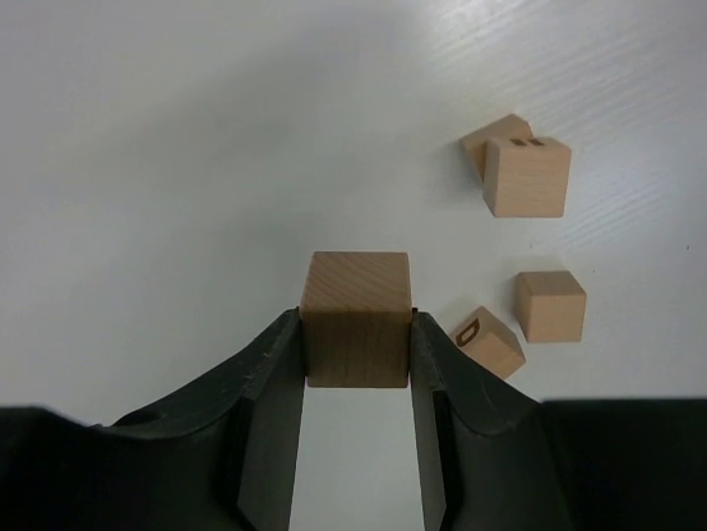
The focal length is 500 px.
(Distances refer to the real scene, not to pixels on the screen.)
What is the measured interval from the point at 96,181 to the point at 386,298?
0.216m

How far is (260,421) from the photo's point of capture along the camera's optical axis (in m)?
0.089

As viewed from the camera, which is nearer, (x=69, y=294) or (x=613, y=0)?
(x=613, y=0)

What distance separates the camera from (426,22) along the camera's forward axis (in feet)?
0.762

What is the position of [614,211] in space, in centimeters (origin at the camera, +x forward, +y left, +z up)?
(26.2, -14.1, 2.9)

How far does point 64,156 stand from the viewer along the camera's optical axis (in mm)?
275

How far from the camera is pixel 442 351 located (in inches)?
4.09

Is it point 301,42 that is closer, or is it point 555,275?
point 301,42

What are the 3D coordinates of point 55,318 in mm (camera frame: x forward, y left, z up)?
(320, 185, -33)

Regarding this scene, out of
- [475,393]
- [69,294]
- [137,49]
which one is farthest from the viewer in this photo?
[69,294]

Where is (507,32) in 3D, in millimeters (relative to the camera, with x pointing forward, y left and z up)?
(231, -73, 111)

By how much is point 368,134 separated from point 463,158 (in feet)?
0.168

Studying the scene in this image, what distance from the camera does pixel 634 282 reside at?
27.8 centimetres

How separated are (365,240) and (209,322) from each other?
111 millimetres

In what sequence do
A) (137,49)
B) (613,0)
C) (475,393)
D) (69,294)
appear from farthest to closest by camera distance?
(69,294) → (137,49) → (613,0) → (475,393)

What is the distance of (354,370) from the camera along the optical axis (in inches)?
5.56

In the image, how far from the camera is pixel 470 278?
11.25 inches

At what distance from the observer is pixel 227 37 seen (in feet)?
0.797

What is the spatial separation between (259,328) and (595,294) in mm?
201

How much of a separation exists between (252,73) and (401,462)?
26.6cm

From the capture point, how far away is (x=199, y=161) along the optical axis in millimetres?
270

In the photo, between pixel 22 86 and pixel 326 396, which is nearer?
pixel 22 86

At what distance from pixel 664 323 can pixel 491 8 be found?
0.205 m
